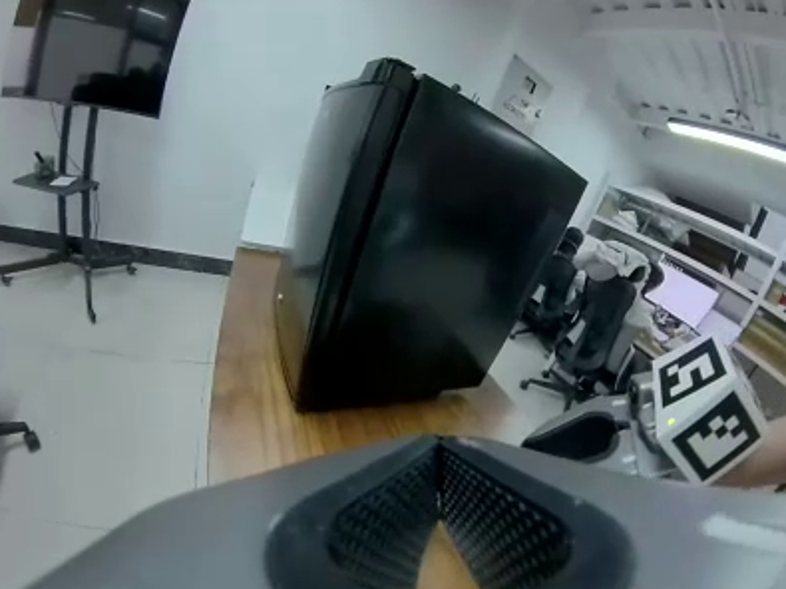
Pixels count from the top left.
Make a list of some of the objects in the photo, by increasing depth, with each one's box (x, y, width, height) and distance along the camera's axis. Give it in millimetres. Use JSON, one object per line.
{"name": "black mini fridge", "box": [275, 60, 310, 350], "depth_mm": 357}
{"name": "black office chair", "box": [519, 277, 118, 133], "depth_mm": 1737}
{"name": "computer monitor", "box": [645, 259, 73, 69], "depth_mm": 2019}
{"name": "black office chair", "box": [511, 253, 66, 95], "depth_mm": 2605}

